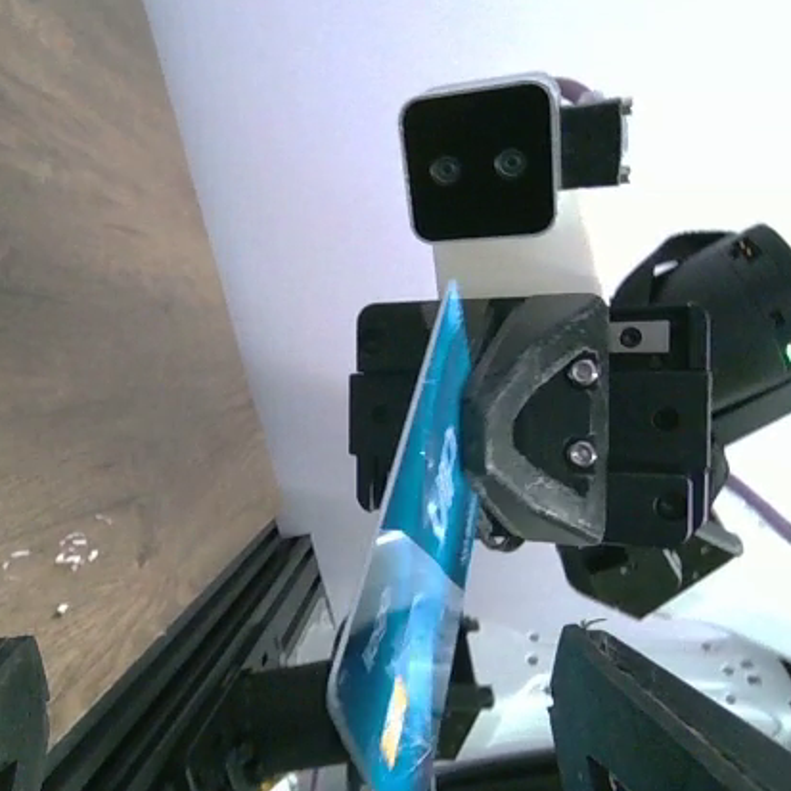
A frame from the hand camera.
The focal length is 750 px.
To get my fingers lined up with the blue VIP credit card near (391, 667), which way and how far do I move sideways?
0.5 inches right.
